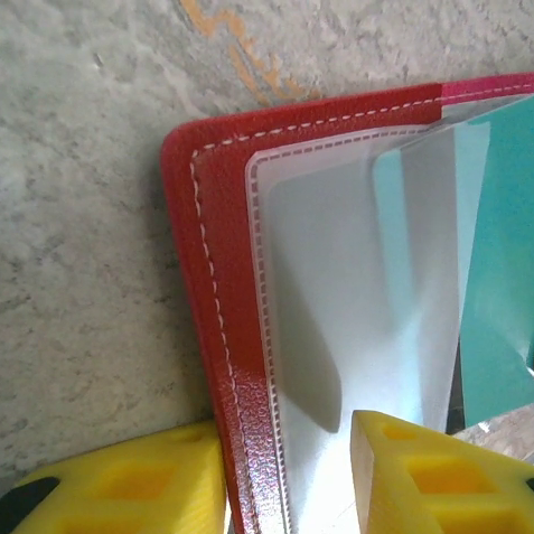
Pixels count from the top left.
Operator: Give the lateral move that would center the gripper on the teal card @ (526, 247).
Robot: Right: 56 mm.
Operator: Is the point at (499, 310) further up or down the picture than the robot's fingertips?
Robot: Up.
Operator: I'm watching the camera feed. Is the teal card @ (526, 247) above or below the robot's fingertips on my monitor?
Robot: Above.
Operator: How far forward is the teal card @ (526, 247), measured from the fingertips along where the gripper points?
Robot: 28 mm.
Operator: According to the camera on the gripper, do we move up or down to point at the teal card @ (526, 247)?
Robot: Up.
